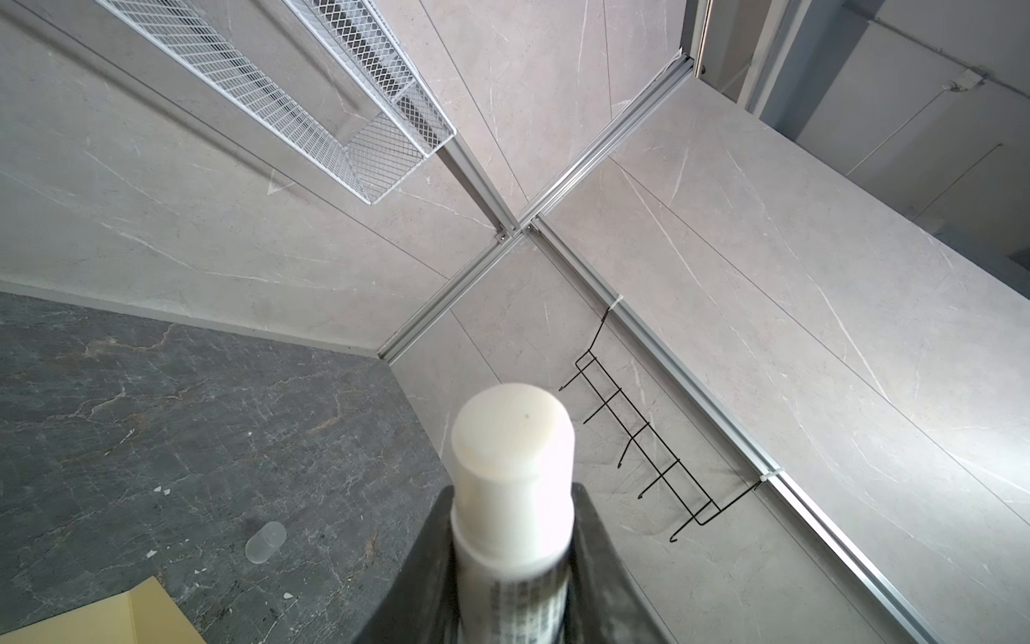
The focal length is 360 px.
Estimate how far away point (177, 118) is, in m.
0.353
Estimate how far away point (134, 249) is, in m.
0.404
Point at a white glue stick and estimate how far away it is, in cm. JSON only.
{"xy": [513, 437], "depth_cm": 6.3}
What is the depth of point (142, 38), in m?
0.305
